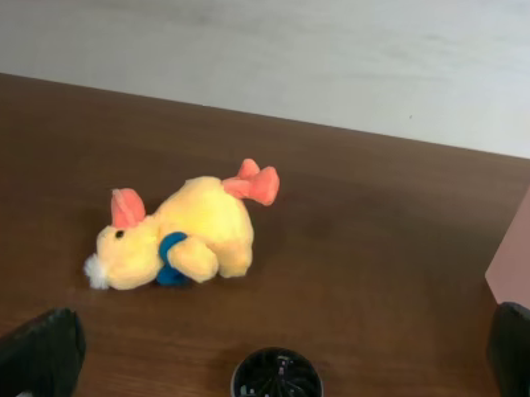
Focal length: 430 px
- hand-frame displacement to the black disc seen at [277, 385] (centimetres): left 0.6, down 13.6 and forward 9.1
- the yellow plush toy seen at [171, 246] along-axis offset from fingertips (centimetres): 17.7
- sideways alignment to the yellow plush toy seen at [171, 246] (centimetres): left 8.2
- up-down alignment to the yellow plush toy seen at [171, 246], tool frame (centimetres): down 10.5
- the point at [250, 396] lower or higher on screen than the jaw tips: lower
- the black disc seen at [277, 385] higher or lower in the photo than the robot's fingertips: lower
